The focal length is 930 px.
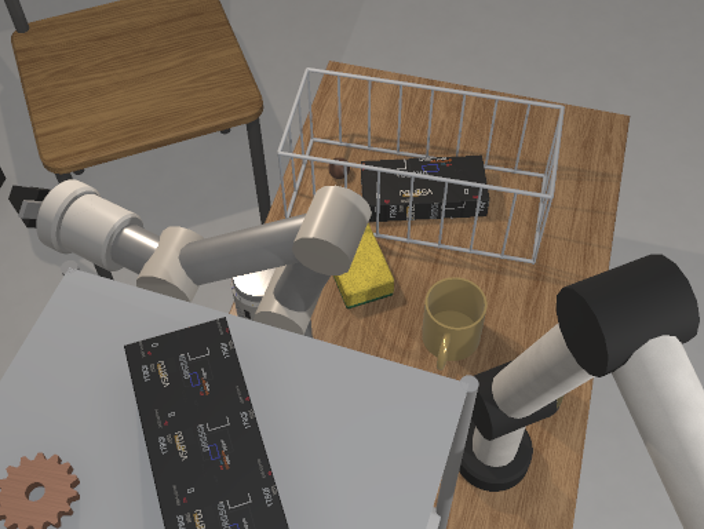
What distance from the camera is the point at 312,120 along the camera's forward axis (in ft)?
4.713

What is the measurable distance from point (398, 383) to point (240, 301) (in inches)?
23.37

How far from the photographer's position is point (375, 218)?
4.517 ft

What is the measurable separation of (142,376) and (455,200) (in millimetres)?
807

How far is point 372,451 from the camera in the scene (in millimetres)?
624

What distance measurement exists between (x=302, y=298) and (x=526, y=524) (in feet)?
1.308

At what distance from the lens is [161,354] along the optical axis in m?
0.629

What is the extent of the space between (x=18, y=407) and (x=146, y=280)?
0.345 m

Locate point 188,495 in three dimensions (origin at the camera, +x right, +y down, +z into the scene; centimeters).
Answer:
(-10.1, 14.2, 57.3)

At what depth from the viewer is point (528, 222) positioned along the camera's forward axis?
54.42 inches

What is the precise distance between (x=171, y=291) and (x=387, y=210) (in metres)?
0.463

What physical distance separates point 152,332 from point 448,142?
88.2cm

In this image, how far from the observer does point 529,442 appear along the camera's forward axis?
114.9 cm

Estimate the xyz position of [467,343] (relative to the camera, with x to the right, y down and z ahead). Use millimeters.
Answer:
(152, 104, 1221)

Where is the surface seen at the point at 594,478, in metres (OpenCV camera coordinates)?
(0.488, 0.432, 1.872)

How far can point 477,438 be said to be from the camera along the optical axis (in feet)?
3.638

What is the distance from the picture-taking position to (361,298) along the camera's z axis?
1288mm

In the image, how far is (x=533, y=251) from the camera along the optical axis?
134.6cm
